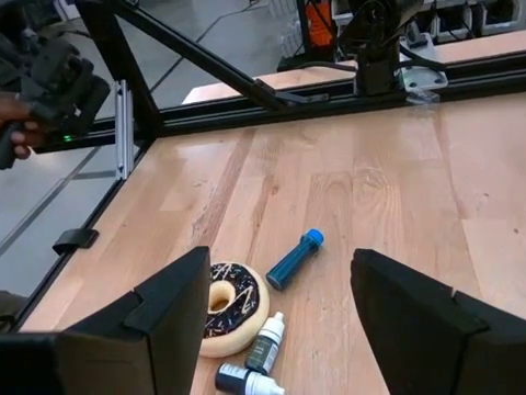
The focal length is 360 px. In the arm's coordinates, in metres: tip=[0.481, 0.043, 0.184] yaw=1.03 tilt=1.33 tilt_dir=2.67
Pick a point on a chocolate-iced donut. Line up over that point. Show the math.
Chocolate-iced donut: at (239, 297)
Spot straight below the gripper: below the picture
Offset right in the picture ≈ -0.053 m
Offset up in the picture ≈ 0.104 m
Picture right, in the arm's axes = (cos(yaw), sin(yaw)) = (cos(1.03), sin(1.03)) = (0.515, 0.857)
Picture up, in the arm's axes = (-sin(yaw), cos(yaw)) = (-0.857, 0.515)
Move = offset right × picture right + offset up × picture up = -0.053 × (0.515, 0.857) + 0.104 × (-0.857, 0.515) = (-0.116, 0.008) m
Target = tip + move = (0.481, 0.043) + (-0.116, 0.008) = (0.365, 0.051) m
Length of the move = √((-0.116)² + 0.008²) = 0.116 m
Lined up before the move (within 0.02 m)? 0.116 ≥ 0.02, so no
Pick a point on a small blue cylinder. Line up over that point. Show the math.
Small blue cylinder: at (281, 273)
Spot straight below the gripper: below the picture
Offset right in the picture ≈ -0.020 m
Offset up in the picture ≈ 0.132 m
Picture right, in the arm's axes = (cos(yaw), sin(yaw)) = (cos(1.03), sin(1.03)) = (0.515, 0.857)
Picture up, in the arm's axes = (-sin(yaw), cos(yaw)) = (-0.857, 0.515)
Move = offset right × picture right + offset up × picture up = -0.020 × (0.515, 0.857) + 0.132 × (-0.857, 0.515) = (-0.123, 0.051) m
Target = tip + move = (0.481, 0.043) + (-0.123, 0.051) = (0.358, 0.094) m
Length of the move = √((-0.123)² + 0.051²) = 0.133 m
Lined up before the move (within 0.02 m)? 0.133 ≥ 0.02, so no
